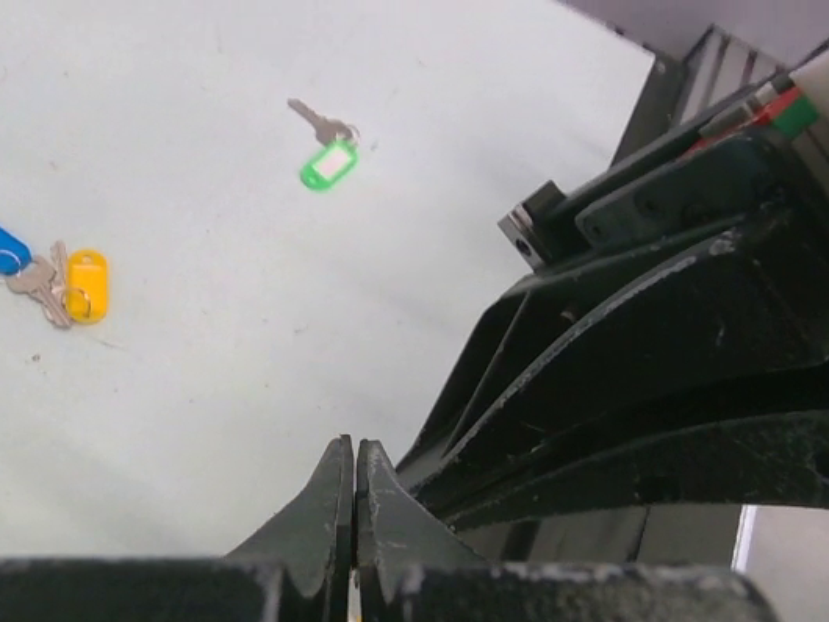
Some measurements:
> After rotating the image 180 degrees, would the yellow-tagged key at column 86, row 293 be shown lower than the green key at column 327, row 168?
No
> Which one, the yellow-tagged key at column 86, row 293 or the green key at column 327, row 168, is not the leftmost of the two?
The green key
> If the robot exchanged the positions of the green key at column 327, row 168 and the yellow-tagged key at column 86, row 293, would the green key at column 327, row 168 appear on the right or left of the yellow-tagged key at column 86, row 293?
Left
